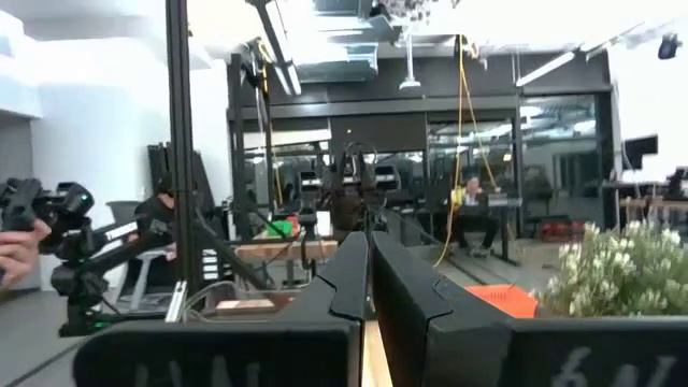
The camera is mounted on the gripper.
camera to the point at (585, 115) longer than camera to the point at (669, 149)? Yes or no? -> yes
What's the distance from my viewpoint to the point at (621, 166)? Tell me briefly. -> Approximately 11.3 ft.
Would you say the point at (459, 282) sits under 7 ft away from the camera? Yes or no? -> no
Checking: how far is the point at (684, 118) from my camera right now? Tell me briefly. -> Depth: 10.9 ft.
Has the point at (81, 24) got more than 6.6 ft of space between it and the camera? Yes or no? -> yes
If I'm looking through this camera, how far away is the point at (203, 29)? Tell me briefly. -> 11.3 ft, roughly.
